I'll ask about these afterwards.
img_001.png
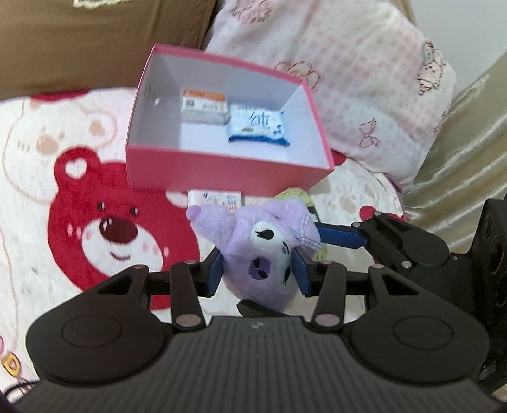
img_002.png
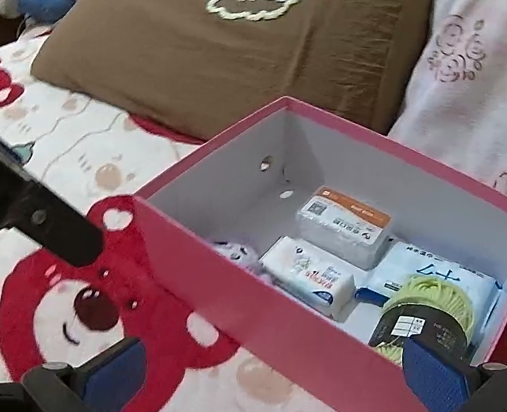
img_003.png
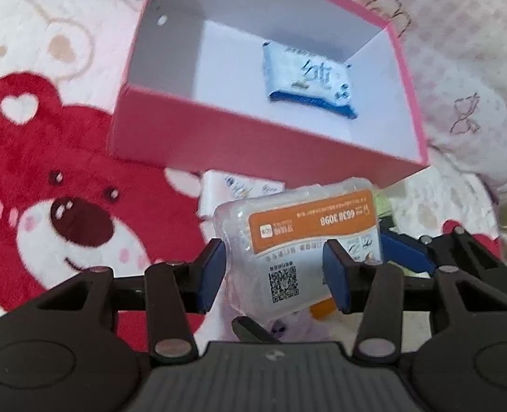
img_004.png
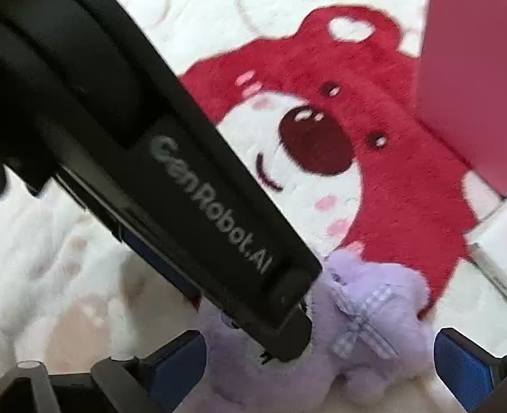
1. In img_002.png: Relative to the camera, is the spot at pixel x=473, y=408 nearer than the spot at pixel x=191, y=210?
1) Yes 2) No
1
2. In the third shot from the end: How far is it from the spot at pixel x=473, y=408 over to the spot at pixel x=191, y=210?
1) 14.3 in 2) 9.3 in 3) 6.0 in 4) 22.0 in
1
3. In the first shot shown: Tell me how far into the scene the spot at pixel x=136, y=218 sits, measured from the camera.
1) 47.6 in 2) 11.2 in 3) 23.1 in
2
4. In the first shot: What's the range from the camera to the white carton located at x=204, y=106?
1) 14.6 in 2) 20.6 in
1
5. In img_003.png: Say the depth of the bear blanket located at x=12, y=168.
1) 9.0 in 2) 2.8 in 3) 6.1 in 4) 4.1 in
1
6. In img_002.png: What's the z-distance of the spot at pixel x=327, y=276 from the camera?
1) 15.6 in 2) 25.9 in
1
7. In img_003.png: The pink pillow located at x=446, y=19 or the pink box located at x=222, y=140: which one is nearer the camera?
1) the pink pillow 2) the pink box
2
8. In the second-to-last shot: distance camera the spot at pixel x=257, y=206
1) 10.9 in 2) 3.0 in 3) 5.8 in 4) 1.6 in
3
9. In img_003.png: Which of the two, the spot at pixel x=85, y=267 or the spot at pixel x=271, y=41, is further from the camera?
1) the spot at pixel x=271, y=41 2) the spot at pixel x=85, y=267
1
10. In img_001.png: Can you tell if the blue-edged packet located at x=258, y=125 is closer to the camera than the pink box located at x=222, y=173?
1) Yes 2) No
2
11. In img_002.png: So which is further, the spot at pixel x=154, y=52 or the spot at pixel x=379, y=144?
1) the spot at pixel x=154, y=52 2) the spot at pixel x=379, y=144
1
